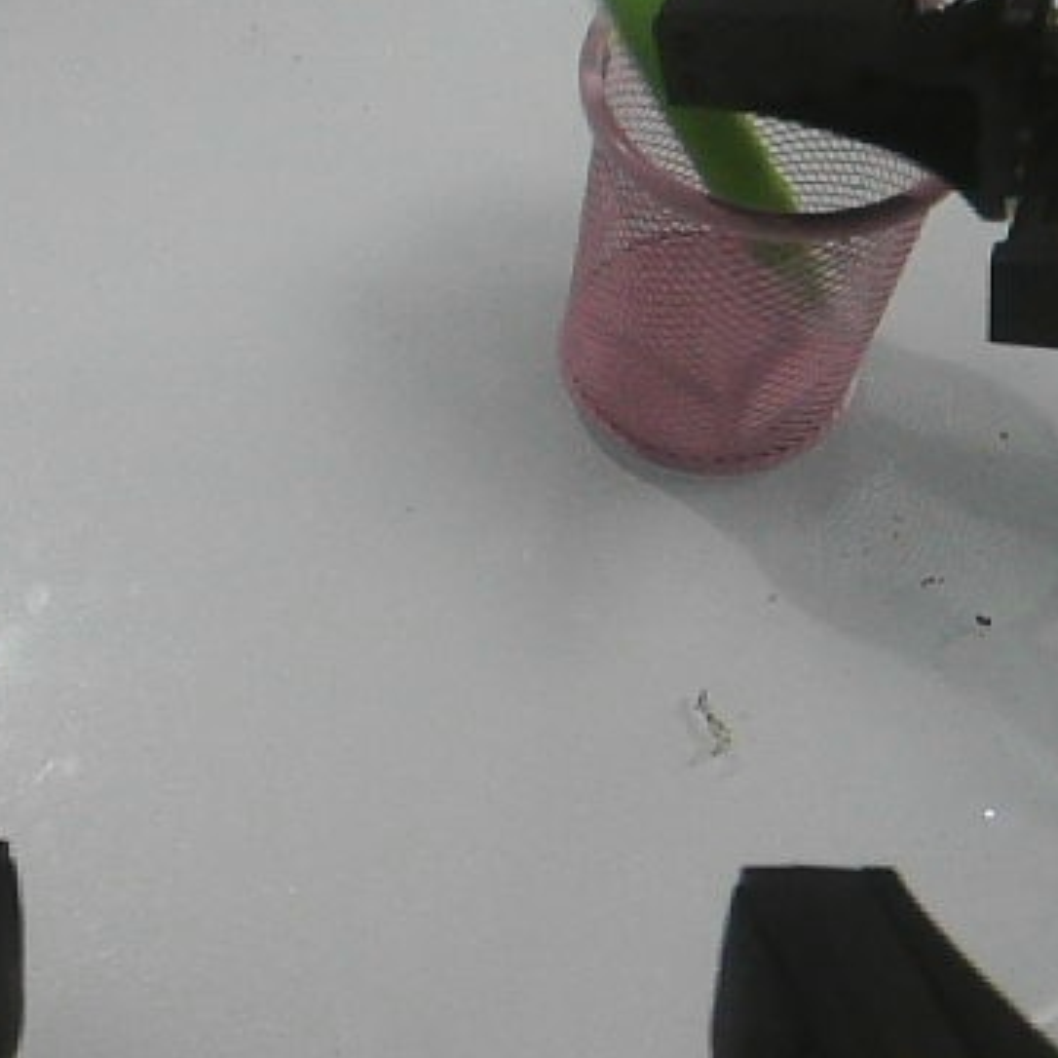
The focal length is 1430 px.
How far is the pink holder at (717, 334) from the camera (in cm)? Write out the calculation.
Physical size ≈ 7.8 cm
Opposite edges: (582, 220), (866, 349)
Size in pixels = √((866 − 582)² + (349 − 220)²) = 312 px
Depth = focal length × physical size / size in pixels = 1430 × 7.8 / 312 = 35.8 cm
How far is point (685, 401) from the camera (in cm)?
36.2
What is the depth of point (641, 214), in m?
0.315
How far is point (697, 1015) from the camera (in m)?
0.319
